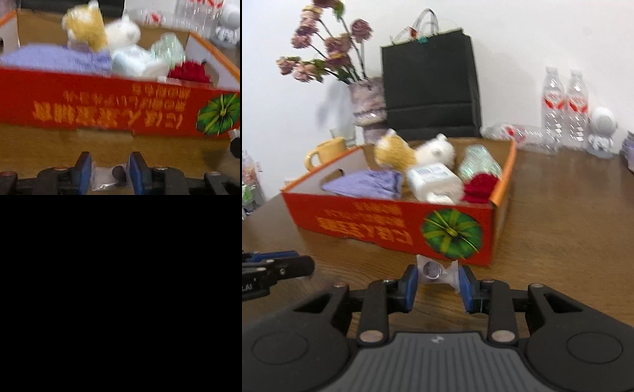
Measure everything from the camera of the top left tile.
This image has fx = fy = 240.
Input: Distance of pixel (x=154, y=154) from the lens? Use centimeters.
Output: 24.3 cm.
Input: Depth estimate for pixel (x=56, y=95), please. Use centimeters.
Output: 22.4 cm.
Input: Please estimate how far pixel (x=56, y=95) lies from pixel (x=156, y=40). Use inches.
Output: 10.6 in.
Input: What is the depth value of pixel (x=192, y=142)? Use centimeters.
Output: 26.8 cm.
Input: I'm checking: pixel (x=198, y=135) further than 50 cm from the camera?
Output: No.
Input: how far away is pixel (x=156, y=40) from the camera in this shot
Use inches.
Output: 17.2 in.
